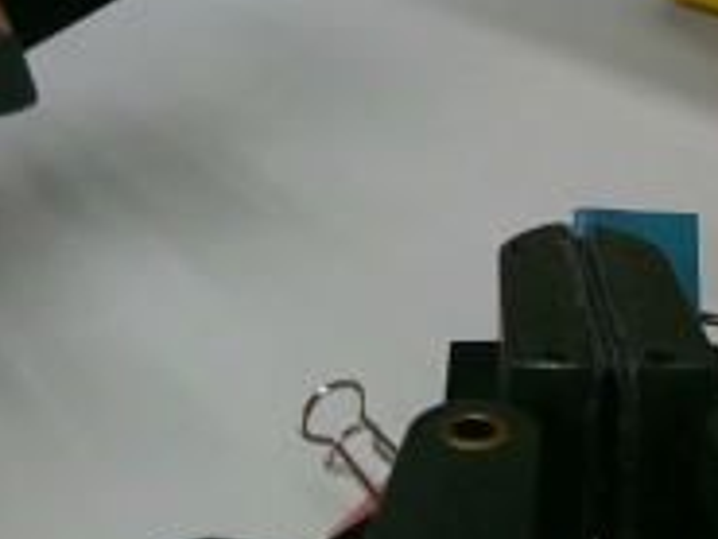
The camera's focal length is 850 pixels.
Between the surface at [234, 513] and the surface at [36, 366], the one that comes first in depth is the surface at [234, 513].
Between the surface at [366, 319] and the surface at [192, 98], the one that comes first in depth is the surface at [366, 319].
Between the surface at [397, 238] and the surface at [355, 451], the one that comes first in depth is the surface at [355, 451].
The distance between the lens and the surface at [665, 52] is 314mm.
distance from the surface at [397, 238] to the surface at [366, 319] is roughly 35mm
